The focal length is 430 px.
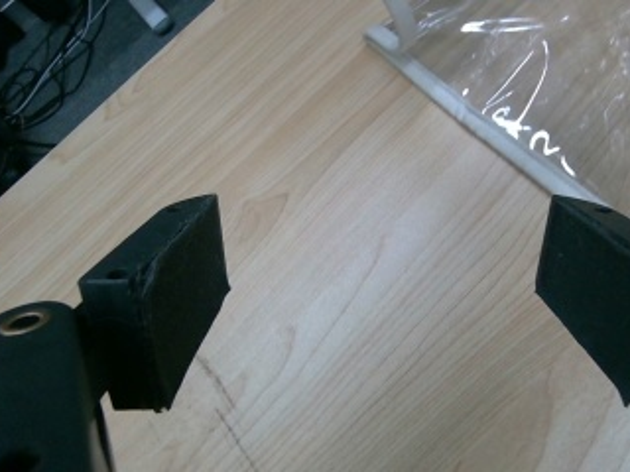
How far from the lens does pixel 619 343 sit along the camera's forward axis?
0.074 metres

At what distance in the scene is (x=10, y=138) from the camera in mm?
1333

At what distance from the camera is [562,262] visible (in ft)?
0.297

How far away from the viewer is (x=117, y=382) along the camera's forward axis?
77 millimetres

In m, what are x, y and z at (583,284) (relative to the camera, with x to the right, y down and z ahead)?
(0.056, 0.010, 0.084)

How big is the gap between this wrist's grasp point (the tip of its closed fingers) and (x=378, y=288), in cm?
10.0

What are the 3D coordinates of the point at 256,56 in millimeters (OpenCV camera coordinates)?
(-40, -126, 301)

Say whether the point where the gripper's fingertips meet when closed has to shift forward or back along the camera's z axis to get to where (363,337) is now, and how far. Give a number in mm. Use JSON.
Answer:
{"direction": "forward", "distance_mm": 92}

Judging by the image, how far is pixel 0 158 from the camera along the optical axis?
4.280 feet

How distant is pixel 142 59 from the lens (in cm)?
142.7

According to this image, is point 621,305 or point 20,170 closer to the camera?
point 621,305

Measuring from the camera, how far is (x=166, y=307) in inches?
3.09

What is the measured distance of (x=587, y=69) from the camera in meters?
0.208

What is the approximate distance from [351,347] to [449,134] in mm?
124

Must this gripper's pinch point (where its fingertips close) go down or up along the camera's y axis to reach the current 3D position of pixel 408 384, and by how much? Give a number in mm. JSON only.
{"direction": "down", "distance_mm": 60}

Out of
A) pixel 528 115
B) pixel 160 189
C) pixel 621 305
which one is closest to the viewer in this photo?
pixel 621 305

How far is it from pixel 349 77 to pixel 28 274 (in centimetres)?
24.8

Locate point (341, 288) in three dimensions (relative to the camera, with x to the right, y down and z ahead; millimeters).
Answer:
(14, 26, 216)

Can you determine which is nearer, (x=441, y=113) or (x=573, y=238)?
(x=573, y=238)

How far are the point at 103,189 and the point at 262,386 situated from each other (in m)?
0.184

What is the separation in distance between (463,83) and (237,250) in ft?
0.520

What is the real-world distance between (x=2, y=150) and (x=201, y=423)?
141.4 cm

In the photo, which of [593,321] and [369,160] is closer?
[593,321]

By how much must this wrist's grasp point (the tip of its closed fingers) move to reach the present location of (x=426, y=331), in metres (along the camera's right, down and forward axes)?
(0.030, 0.038, 0.082)

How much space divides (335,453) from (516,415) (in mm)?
80

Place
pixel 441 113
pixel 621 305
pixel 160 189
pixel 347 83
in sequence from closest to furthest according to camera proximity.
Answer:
pixel 621 305 → pixel 441 113 → pixel 347 83 → pixel 160 189

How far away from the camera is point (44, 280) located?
293mm
